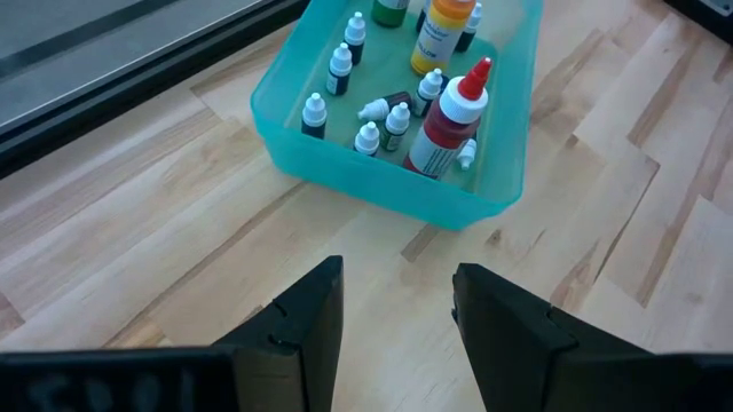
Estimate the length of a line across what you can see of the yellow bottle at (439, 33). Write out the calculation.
Physical span ≈ 3.3 cm
Opposite edges: (423, 26), (458, 42)
Span in the image = √((458 - 423)² + (42 - 26)²) = 38 px
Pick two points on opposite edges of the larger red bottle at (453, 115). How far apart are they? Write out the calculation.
Physical span ≈ 3.3 cm
Opposite edges: (432, 105), (477, 127)
Span in the image = √((477 - 432)² + (127 - 105)²) = 50 px
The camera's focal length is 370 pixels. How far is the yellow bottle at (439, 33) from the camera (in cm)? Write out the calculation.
Distance from the camera = focal length · physical span / span in the image = 370 · 3.3 / 38 = 32.1 cm
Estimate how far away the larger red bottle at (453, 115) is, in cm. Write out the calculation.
Distance from the camera = focal length · physical span / span in the image = 370 · 3.3 / 50 = 24.4 cm
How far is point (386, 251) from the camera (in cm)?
27.9
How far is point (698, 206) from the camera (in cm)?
35.6
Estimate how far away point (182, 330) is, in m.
0.232
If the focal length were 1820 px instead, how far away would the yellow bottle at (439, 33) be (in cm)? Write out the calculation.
Distance from the camera = focal length · physical span / span in the image = 1820 · 3.3 / 38 = 158.1 cm
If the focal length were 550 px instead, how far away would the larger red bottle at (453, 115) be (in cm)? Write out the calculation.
Distance from the camera = focal length · physical span / span in the image = 550 · 3.3 / 50 = 36.3 cm
